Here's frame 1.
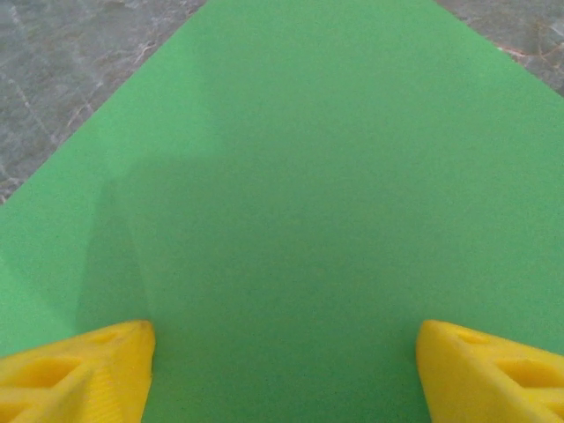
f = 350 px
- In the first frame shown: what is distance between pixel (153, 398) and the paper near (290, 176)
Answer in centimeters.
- Somewhere around 7.1 centimeters.
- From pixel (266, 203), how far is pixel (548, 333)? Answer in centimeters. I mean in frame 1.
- Around 8.6 centimeters, point to point.
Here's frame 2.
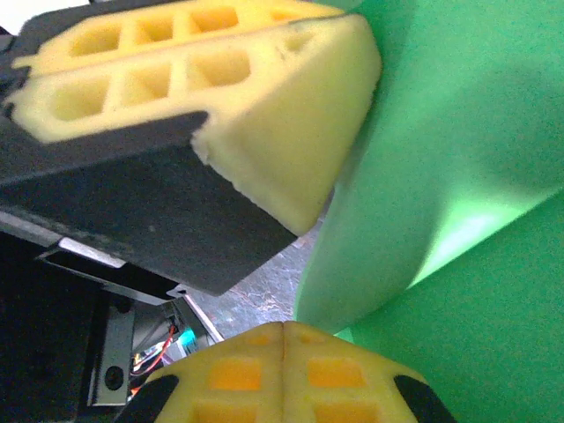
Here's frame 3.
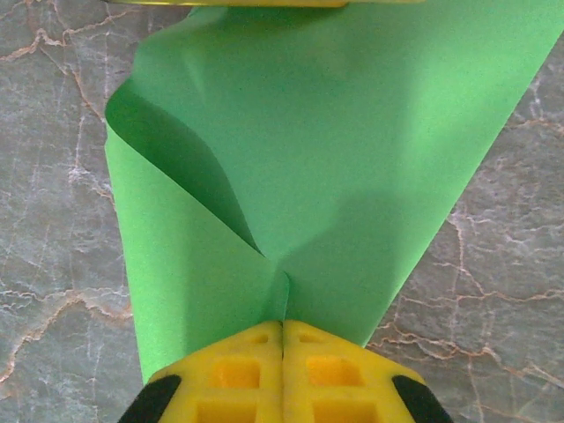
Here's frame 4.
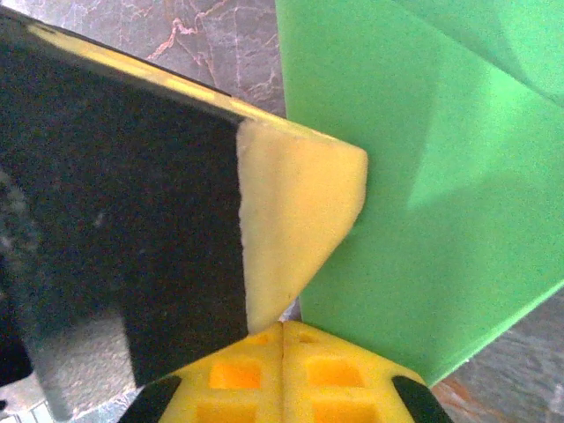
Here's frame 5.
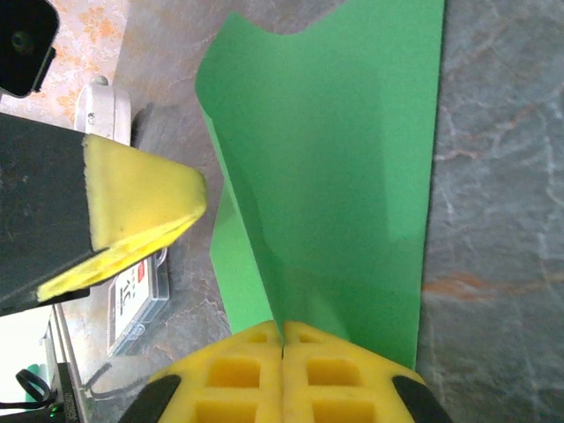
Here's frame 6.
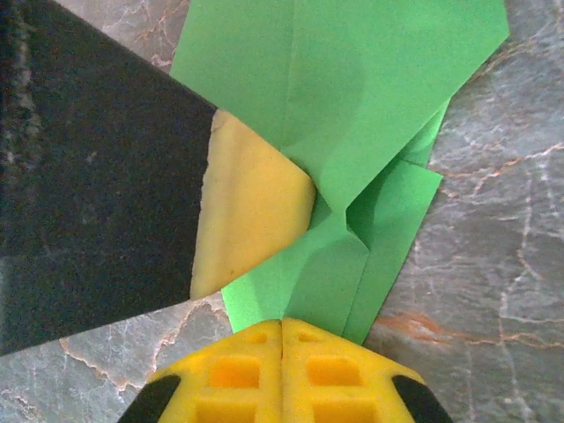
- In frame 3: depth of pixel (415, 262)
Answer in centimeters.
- It's roughly 8.7 centimeters from the lens.
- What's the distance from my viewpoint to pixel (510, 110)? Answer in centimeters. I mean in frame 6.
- The camera is 7.1 centimeters from pixel (510, 110).
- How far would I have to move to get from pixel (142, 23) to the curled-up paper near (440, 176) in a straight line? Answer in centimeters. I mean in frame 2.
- Roughly 6.7 centimeters.
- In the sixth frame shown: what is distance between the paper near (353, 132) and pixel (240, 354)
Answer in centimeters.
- 5.8 centimeters or so.
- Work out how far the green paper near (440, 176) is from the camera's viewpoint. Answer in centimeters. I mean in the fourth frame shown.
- Its depth is about 6.7 centimeters.
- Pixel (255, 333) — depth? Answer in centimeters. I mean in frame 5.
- About 8.2 centimeters.
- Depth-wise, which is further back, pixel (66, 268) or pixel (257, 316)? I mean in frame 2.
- Pixel (257, 316), it's more distant.
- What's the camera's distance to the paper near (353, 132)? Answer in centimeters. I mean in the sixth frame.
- About 8.7 centimeters.
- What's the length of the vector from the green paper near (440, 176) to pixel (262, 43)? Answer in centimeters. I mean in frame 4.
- I'd say 6.1 centimeters.
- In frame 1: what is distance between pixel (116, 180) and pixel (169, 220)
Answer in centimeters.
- The distance is about 2.0 centimeters.
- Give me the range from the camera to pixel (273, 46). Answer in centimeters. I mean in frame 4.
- 9.3 centimeters, roughly.
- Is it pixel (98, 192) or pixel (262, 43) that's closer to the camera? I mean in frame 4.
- I'd say pixel (98, 192).
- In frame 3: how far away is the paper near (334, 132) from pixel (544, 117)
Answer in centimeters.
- My estimate is 5.1 centimeters.
